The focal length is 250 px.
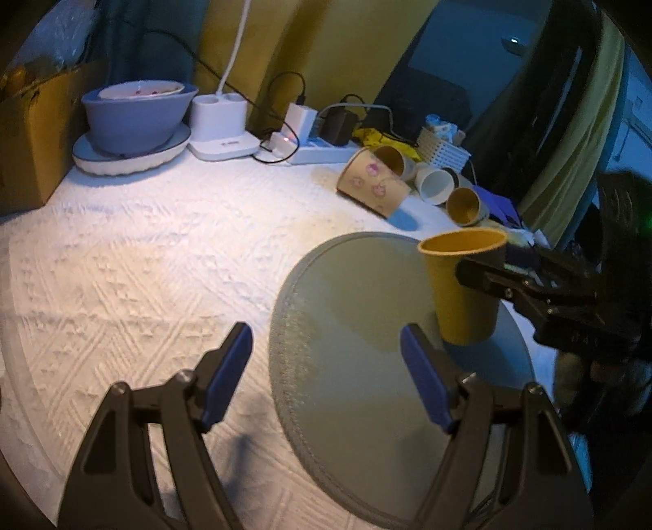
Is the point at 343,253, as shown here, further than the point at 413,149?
No

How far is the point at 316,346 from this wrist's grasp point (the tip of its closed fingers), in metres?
0.039

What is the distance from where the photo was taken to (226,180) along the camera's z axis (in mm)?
268

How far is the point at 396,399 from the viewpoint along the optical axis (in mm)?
150

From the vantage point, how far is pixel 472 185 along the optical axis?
1.551 ft

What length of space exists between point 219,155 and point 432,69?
65.5 cm

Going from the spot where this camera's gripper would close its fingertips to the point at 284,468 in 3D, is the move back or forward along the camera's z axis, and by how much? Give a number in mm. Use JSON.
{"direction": "back", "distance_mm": 31}

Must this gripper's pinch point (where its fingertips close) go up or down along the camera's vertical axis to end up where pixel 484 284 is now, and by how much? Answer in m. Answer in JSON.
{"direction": "up", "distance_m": 0.022}

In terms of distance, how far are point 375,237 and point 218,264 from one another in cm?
17.7

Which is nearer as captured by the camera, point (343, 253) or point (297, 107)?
point (343, 253)

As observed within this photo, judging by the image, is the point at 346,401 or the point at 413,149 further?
the point at 413,149

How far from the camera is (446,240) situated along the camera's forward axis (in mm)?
197

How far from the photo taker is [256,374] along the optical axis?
13.6 cm

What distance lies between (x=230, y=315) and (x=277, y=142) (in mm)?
307

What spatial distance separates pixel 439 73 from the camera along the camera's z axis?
1.714 feet

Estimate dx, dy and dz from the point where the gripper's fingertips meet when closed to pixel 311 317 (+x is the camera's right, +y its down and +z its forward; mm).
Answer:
(-9, 4, 48)

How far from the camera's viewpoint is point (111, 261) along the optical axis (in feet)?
0.457

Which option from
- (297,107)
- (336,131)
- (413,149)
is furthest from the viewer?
(413,149)

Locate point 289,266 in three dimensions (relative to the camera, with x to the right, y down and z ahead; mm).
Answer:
(-29, 2, 209)

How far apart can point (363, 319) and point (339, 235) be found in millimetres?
106

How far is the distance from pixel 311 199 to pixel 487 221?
0.334 meters

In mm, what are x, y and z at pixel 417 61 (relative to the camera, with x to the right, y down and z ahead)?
(260, -562, 485)

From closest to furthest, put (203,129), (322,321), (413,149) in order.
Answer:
(322,321) < (203,129) < (413,149)

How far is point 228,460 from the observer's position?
9.3cm

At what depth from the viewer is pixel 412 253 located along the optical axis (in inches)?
11.32

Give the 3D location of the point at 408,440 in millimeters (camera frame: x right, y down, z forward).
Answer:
(56, 117, 129)

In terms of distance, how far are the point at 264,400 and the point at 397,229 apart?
0.269 metres
